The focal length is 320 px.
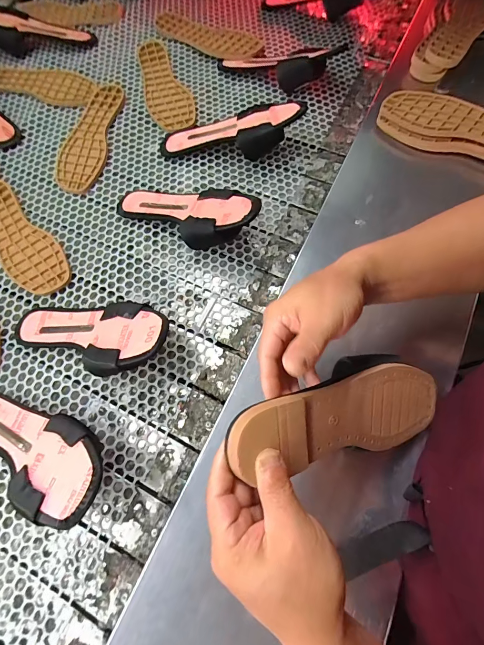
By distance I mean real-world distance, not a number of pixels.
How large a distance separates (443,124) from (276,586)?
630 millimetres

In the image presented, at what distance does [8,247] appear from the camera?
0.517m

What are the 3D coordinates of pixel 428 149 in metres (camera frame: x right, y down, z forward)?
(0.299, -0.277, 0.515)

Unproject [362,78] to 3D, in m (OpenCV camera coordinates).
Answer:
(0.235, -0.475, 0.624)

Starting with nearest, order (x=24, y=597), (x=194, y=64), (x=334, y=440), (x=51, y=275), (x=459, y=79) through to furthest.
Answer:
(x=334, y=440) → (x=24, y=597) → (x=51, y=275) → (x=459, y=79) → (x=194, y=64)

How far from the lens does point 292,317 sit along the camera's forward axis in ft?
0.883

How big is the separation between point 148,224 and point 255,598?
48.7cm

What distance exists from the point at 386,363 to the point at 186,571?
0.990 ft

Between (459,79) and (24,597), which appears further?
(459,79)

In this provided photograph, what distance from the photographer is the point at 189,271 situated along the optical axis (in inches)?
19.40

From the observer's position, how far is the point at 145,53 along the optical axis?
66.8 centimetres

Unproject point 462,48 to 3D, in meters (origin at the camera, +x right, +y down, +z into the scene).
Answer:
(0.376, -0.469, 0.548)

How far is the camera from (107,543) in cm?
36.9

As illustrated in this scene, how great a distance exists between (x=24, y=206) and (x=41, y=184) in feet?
0.164

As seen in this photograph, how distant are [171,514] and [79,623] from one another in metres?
0.143

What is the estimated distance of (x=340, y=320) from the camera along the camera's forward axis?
25.0 cm

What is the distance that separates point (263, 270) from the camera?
48.7 cm

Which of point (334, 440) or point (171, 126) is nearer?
point (334, 440)

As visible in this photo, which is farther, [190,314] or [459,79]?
[459,79]

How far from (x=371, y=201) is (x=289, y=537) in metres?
0.463

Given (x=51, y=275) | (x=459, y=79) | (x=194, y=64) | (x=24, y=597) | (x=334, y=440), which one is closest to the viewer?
(x=334, y=440)

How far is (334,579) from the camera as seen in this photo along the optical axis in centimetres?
19.8

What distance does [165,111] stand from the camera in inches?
24.13
